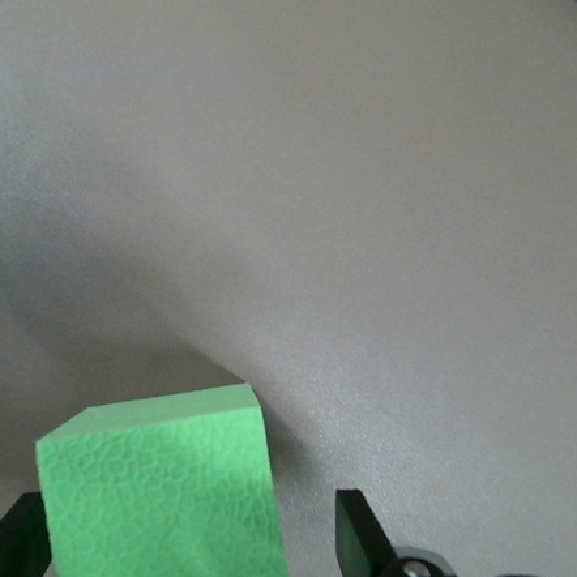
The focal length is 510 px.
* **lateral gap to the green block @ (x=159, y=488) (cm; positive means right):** -0.6
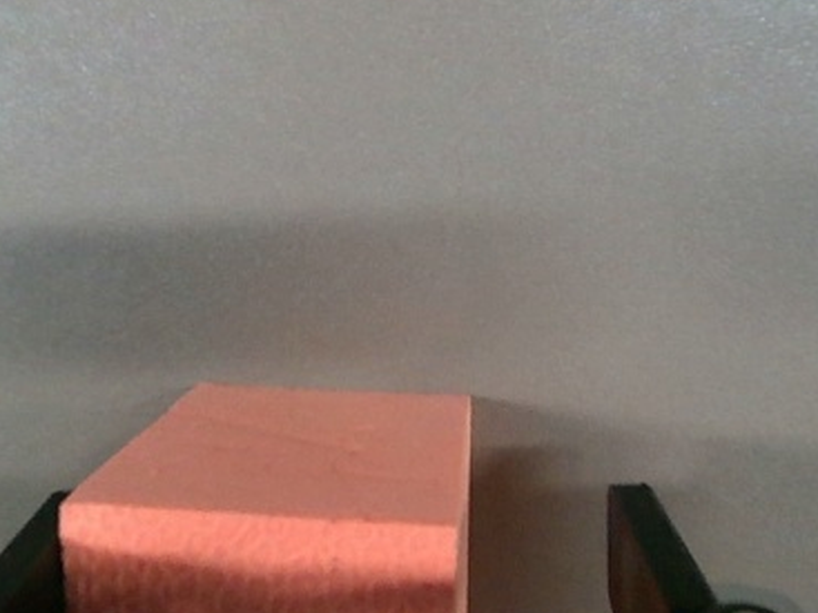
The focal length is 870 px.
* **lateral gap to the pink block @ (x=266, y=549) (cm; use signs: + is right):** -1.0
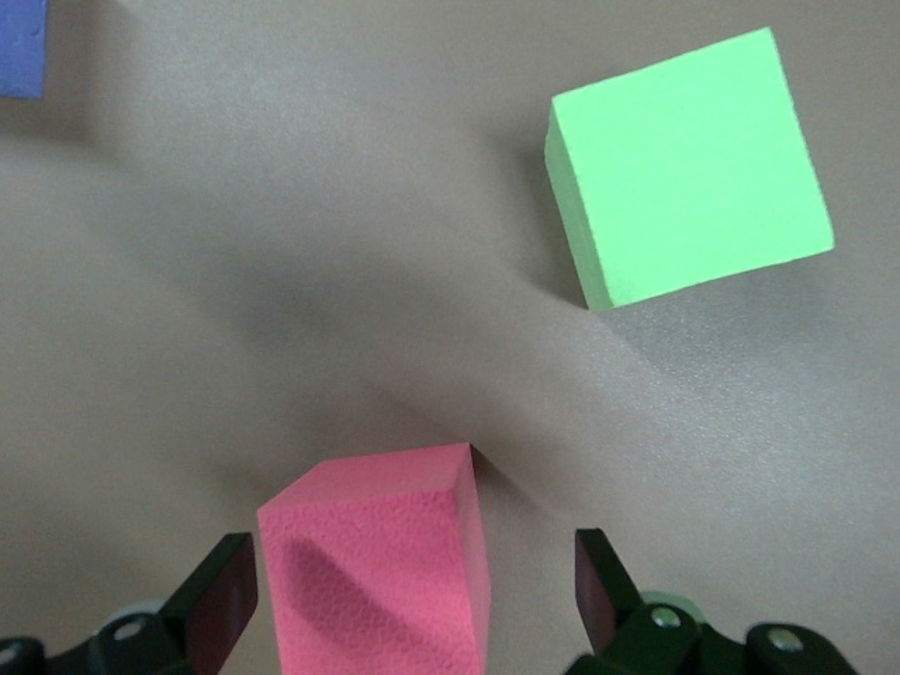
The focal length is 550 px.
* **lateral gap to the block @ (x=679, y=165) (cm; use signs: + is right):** 7.0
